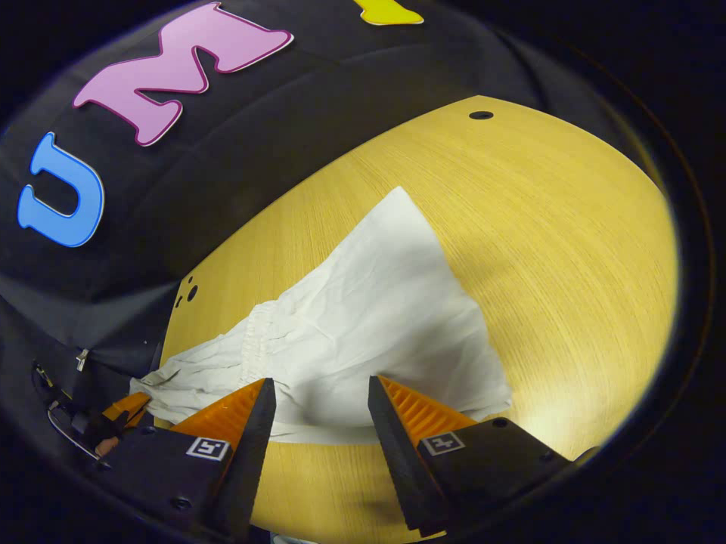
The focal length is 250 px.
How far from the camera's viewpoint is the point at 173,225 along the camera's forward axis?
466mm

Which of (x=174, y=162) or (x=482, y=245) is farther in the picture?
(x=174, y=162)

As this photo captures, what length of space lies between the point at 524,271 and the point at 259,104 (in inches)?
19.82

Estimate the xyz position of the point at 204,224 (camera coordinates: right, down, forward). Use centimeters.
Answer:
(-40.2, -14.5, 51.7)

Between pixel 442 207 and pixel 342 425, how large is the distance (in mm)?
302

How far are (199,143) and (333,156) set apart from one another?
0.308 metres

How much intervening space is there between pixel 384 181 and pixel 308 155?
0.722 ft

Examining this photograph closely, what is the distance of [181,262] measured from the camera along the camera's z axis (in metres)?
0.565

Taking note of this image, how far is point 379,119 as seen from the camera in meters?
0.461

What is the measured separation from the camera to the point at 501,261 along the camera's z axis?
8.49 inches

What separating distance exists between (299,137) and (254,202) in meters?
0.218

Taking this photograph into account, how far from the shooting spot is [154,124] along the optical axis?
0.235 m

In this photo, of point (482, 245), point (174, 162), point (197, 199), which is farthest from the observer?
point (197, 199)

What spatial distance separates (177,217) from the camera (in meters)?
0.454

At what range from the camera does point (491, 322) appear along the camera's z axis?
19.0cm

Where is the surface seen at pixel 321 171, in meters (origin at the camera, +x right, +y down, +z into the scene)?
(-0.092, -0.278, 0.534)

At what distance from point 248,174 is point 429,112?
0.480 m

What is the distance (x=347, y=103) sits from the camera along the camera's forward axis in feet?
1.294

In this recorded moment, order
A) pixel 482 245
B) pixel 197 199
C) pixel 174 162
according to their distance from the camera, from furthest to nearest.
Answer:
pixel 197 199, pixel 174 162, pixel 482 245

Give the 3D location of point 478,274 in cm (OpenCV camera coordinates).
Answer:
(11.5, 0.2, 22.2)

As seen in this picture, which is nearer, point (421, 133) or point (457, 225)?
point (457, 225)

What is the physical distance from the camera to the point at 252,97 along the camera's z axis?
0.302m

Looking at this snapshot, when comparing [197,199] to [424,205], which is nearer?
[424,205]
